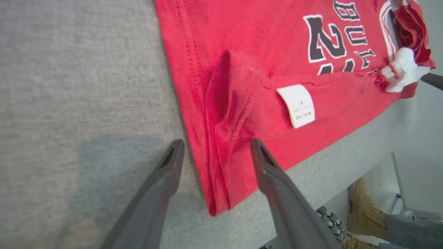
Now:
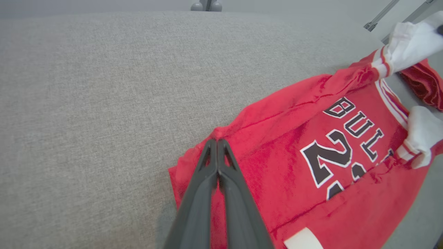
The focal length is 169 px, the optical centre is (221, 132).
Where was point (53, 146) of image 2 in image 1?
out of view
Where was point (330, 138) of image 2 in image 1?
[330, 28]
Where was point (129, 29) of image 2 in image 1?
out of view
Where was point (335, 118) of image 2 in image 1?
[338, 16]
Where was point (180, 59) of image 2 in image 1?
out of view
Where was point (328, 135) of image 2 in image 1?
[330, 26]
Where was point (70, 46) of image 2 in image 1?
out of view
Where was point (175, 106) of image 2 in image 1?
out of view
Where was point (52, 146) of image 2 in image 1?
out of view
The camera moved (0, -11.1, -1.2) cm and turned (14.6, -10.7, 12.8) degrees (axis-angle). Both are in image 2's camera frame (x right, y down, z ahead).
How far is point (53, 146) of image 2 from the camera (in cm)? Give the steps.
Match in image 1: out of view, so can't triangulate
Depth ≈ 13.2 cm
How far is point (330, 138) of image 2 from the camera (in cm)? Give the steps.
Match in image 1: (330, 28)
Lens distortion: too large to triangulate
Depth ≈ 20.5 cm
